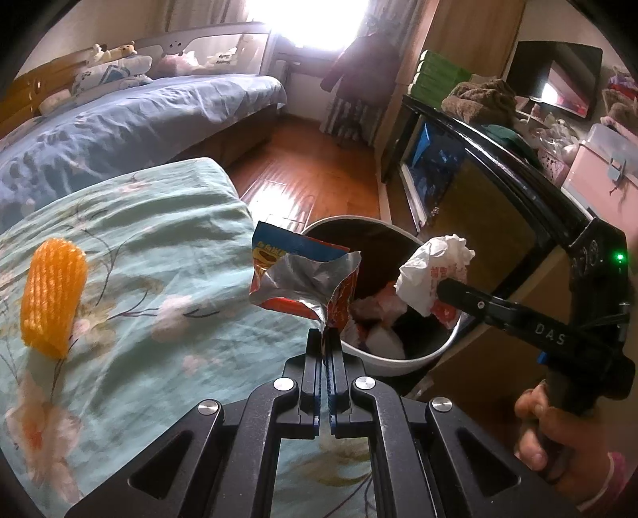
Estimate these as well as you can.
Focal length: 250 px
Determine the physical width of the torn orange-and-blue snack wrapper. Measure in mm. 51 mm
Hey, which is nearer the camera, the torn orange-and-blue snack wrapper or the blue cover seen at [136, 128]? The torn orange-and-blue snack wrapper
